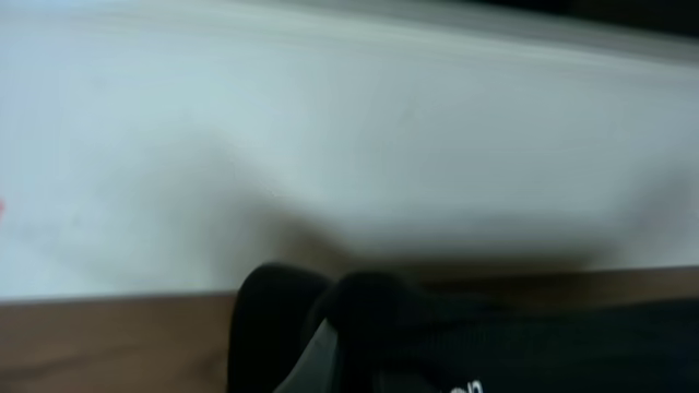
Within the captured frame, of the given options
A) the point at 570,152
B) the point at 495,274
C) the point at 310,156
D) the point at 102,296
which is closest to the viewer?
the point at 310,156

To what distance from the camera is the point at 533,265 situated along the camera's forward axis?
58.1 cm

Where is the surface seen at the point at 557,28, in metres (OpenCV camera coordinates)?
(0.175, -0.144, 0.300)

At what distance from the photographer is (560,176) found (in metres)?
0.429

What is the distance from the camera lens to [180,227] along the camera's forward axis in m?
0.383

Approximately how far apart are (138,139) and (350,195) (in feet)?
0.681

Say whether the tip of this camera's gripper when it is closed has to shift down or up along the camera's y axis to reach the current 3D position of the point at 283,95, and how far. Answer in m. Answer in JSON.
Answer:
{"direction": "up", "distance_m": 0.118}

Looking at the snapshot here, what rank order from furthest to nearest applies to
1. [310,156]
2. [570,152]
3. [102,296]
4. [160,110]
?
[102,296]
[570,152]
[310,156]
[160,110]

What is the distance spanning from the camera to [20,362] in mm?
380

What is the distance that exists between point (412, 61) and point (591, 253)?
50.4 cm

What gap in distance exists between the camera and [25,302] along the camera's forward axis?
423 millimetres

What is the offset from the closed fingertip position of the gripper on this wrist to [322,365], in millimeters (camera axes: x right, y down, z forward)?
(-4, -4, -32)

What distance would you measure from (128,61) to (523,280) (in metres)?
0.614

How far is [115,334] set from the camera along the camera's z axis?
41.7cm

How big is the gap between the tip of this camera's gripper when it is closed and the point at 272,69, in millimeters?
233

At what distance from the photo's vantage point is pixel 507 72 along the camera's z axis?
31.4 cm

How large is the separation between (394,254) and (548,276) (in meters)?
0.315

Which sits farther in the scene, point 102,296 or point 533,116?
point 102,296

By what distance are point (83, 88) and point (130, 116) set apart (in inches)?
1.36

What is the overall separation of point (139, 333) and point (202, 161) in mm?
250

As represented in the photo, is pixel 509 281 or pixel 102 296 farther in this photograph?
pixel 509 281

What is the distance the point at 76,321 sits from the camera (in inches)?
16.50

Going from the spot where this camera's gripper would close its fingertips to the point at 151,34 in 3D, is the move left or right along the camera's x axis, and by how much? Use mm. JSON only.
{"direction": "left", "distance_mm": 139}

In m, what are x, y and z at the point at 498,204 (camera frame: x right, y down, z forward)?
(0.185, 0.010, 0.449)

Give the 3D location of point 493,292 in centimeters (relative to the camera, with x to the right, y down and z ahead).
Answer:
(22.5, 15.3, 56.7)

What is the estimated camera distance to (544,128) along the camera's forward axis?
369mm

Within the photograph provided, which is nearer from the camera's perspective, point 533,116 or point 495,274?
point 533,116
